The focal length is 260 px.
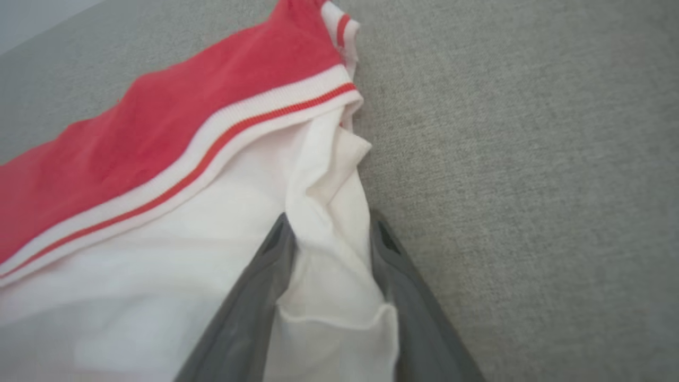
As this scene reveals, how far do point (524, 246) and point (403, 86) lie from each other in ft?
0.260

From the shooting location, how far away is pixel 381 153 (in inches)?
4.13

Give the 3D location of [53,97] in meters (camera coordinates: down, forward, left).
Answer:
(-0.084, 0.180, 0.211)

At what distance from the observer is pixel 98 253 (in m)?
0.113

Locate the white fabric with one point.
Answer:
(329,275)

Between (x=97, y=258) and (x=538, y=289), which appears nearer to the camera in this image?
(x=538, y=289)

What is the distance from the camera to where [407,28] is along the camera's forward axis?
0.124 meters

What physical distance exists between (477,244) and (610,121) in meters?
0.068

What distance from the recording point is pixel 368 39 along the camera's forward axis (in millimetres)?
126

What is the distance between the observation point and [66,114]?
6.53 inches

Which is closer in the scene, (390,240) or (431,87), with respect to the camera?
(390,240)

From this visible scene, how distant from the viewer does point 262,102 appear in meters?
0.101

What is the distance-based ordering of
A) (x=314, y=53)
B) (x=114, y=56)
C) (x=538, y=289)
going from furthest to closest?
(x=114, y=56) > (x=314, y=53) > (x=538, y=289)

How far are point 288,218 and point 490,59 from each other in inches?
4.21

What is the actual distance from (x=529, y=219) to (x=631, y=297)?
0.035 m

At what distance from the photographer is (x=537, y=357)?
7.4 centimetres

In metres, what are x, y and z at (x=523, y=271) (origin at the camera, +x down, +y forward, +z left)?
(0.019, 0.081, -0.058)

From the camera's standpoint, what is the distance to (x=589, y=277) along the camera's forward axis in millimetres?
77
